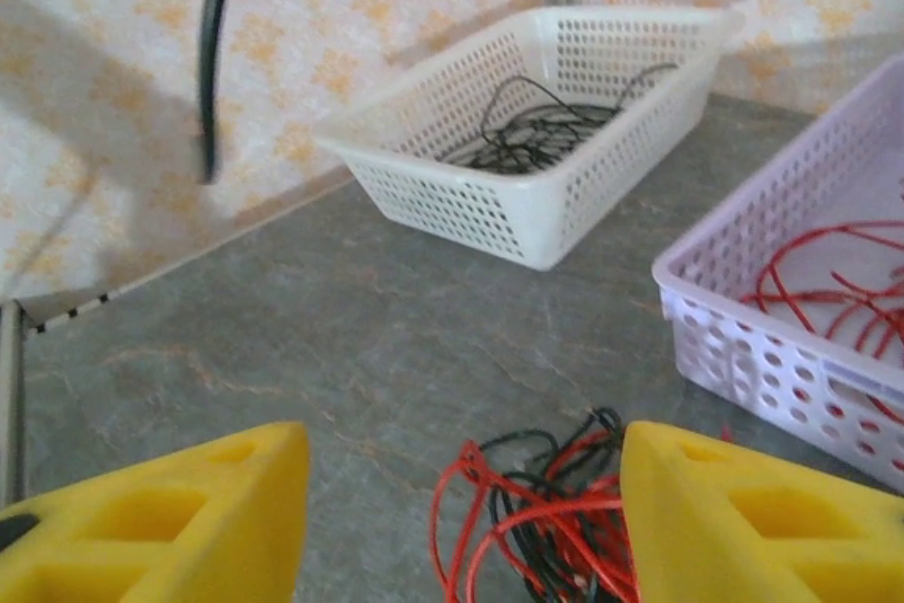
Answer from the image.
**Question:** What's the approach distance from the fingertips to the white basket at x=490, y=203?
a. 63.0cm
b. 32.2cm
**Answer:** b

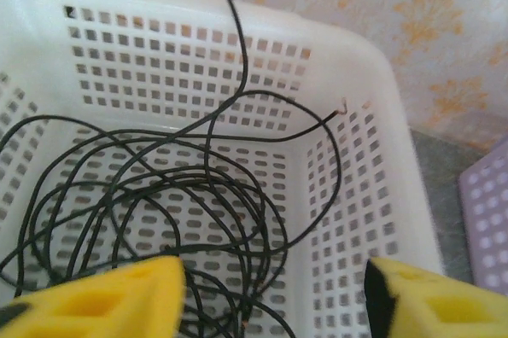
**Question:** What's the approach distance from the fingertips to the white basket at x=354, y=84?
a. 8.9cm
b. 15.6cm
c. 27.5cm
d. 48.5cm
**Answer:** b

